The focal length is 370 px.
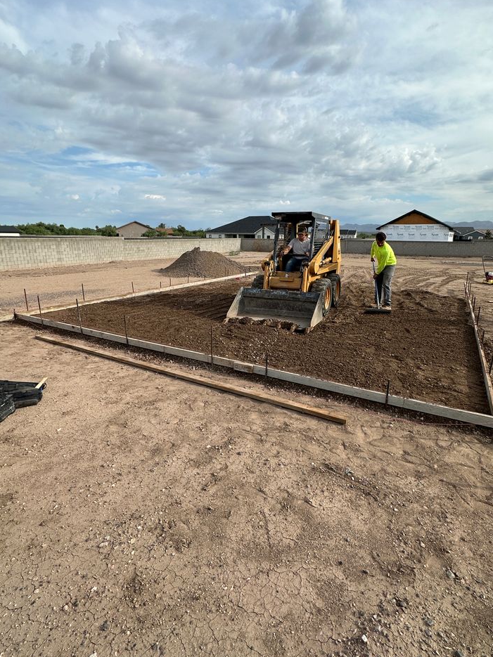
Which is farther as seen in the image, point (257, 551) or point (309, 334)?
point (309, 334)

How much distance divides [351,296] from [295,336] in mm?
5216

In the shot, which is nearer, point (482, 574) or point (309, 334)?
point (482, 574)

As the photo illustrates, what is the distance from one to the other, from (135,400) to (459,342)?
5.63 meters

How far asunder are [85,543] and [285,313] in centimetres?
561

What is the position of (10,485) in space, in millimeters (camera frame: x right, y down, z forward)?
(-1991, 1325, 3280)

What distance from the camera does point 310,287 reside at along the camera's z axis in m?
8.02

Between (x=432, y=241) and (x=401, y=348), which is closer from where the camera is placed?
(x=401, y=348)

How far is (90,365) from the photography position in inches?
235

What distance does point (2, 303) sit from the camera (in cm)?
1102

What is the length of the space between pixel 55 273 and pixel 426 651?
20.0 metres

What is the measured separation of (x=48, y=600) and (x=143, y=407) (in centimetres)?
234

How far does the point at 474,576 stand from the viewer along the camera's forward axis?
7.42 ft

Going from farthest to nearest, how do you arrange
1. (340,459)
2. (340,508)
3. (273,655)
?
1. (340,459)
2. (340,508)
3. (273,655)

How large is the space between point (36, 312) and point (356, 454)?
332 inches

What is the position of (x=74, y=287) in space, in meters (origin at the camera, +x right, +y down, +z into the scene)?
(-6.38, -1.58, 14.20)

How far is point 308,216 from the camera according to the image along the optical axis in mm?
8248

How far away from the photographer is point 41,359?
6.23 meters

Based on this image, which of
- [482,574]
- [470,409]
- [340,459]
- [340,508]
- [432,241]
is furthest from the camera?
[432,241]

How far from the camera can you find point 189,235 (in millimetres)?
60803

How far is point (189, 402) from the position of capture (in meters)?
4.61

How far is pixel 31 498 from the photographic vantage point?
3112 mm

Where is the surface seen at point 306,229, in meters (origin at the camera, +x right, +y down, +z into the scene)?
(1.50, -2.46, 8.97)
